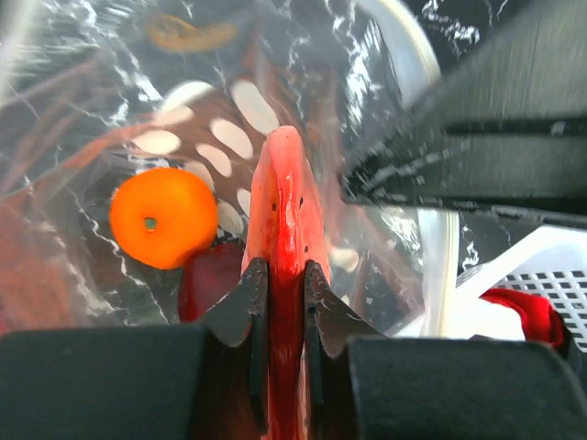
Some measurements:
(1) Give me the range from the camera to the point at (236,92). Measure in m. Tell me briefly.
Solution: It's roughly 0.318 m from the lens.
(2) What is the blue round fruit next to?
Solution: The round fruit is orange, not blue.
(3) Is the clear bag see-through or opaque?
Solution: See-through.
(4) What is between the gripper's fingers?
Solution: A shiny pinkish-red item.
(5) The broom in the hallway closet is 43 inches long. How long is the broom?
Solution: The broom is 43 inches long.
